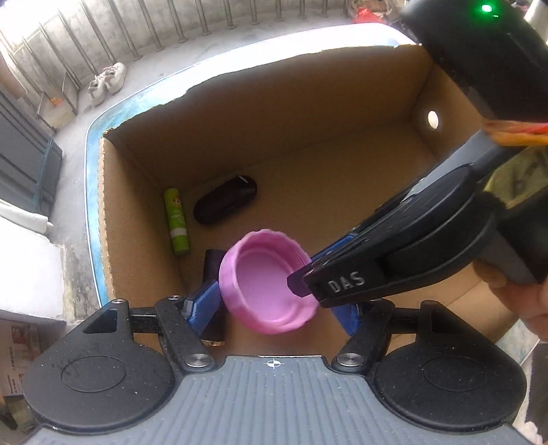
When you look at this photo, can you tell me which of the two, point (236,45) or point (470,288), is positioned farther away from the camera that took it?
point (236,45)
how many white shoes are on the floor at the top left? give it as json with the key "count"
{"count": 2}
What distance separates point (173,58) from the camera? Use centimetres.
104.5
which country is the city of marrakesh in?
marrakesh is in morocco.
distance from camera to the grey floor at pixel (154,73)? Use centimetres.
100.3
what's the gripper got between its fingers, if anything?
it's got a pink cup between its fingertips.
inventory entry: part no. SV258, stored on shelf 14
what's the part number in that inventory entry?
the part number is SV258.
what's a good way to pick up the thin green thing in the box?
pinch it across the middle
